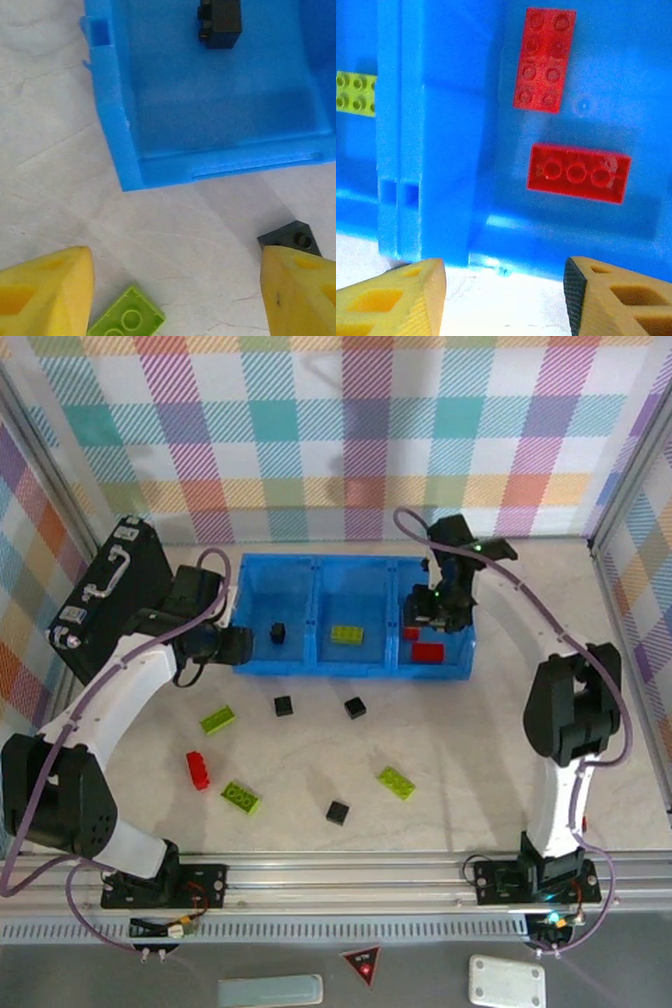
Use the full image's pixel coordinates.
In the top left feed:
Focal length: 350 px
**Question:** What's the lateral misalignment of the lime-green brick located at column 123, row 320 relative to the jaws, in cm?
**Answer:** 3.3 centimetres left

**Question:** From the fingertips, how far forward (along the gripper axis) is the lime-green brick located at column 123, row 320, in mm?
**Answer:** 81 millimetres

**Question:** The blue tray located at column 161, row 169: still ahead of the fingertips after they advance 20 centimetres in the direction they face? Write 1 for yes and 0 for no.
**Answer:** 0

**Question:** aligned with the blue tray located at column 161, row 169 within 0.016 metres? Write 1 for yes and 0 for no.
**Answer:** 0

